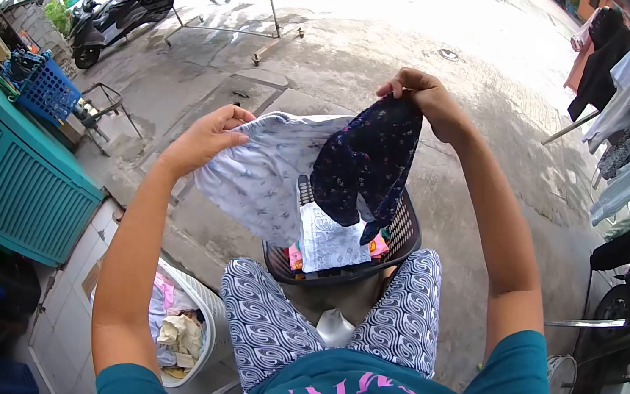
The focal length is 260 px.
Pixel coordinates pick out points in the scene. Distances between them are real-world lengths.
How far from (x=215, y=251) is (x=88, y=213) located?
0.912m

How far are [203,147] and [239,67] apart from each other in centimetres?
181.1

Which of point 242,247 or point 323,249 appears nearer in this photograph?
point 323,249

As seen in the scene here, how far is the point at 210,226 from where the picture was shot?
3.783ft

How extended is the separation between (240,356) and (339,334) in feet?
0.764

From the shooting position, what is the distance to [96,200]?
1.133 metres

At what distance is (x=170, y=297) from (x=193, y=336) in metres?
0.133

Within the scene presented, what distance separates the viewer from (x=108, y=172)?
120.8 cm

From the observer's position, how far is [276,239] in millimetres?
599

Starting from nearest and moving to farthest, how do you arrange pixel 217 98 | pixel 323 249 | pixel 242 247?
pixel 323 249 < pixel 242 247 < pixel 217 98

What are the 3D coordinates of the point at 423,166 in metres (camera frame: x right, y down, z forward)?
(0.568, -0.164, 1.273)

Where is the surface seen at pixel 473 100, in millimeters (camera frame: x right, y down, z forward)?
(1162, -700, 1547)

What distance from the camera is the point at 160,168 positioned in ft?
0.865

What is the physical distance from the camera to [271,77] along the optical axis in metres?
1.635

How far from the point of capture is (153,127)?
4.811 ft

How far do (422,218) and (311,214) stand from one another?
1.929ft

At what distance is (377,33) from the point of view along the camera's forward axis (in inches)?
77.55

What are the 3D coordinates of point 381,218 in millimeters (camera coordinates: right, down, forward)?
(145, 45, 557)

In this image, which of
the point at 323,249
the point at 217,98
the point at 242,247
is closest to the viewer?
the point at 323,249

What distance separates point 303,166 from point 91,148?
1.834 metres

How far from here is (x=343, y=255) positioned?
809 millimetres

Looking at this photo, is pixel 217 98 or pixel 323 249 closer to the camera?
pixel 323 249
